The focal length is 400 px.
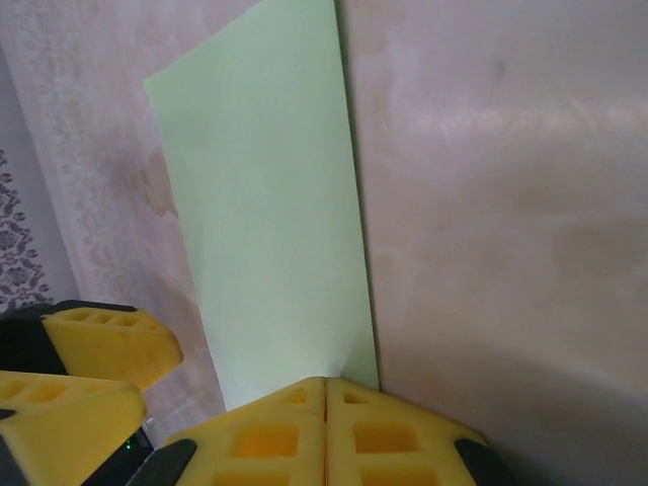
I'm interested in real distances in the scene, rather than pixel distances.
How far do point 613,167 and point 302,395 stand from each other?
66 millimetres

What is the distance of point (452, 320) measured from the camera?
0.208ft

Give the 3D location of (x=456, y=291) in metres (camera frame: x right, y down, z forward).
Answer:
(0.020, 0.007, 0.061)

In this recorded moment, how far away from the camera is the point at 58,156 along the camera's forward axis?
378mm

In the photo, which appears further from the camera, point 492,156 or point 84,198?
point 84,198

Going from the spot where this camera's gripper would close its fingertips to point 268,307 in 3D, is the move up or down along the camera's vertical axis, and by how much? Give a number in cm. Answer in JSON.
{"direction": "up", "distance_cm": 1.9}

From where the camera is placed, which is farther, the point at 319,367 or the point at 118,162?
the point at 118,162

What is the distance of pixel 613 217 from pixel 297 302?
70 mm

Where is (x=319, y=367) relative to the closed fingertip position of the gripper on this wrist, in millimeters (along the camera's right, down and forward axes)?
(-2, -5, 6)

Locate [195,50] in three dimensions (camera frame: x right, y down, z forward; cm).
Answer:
(-3.4, -5.2, 10.4)

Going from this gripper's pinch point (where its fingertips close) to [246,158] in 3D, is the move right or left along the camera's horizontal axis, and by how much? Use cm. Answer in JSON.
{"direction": "left", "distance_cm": 2.0}

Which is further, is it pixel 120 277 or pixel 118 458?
pixel 118 458

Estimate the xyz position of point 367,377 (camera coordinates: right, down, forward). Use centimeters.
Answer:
(0.9, 2.8, 8.5)

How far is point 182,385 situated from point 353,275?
189 mm

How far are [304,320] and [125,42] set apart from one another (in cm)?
12.6

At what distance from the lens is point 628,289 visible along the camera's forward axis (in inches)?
1.69

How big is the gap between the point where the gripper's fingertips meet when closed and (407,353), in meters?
0.029

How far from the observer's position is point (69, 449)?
0.421ft

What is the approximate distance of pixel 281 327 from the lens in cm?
10.9

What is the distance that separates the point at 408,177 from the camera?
0.062 meters

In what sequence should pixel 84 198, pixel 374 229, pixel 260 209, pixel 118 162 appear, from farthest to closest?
pixel 84 198
pixel 118 162
pixel 260 209
pixel 374 229

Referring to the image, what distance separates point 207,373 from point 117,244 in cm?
13.2

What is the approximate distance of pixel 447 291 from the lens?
0.205 ft

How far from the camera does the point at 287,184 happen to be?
87 mm

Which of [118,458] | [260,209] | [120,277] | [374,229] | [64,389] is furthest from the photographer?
[118,458]

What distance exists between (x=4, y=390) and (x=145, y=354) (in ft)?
0.178

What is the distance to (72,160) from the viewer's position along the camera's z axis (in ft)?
1.045
